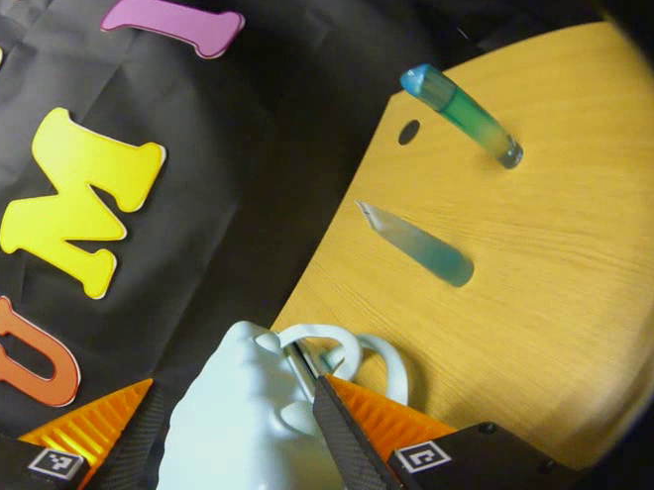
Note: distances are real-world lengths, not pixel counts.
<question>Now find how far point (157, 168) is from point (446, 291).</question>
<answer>Close to 0.493 meters.</answer>
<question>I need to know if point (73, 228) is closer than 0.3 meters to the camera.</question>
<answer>no</answer>
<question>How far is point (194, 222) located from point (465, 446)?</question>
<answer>I get 0.533 meters.</answer>
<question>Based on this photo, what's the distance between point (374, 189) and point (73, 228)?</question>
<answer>My estimate is 0.548 meters.</answer>
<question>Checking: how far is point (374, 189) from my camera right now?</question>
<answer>About 0.528 meters from the camera.</answer>
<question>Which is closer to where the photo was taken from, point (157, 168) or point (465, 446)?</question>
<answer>Point (465, 446), I think.</answer>
